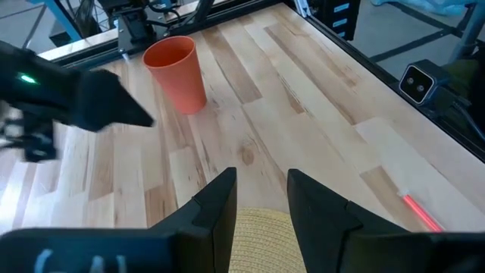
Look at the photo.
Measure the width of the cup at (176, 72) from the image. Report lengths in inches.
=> In reality, the cup at (176, 72) is 2.7 in wide.
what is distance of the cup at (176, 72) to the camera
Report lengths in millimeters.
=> Relative to the camera, the cup at (176, 72) sits at a depth of 356 mm.
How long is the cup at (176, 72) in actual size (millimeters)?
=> Judging from the image, the cup at (176, 72) is about 122 mm long.
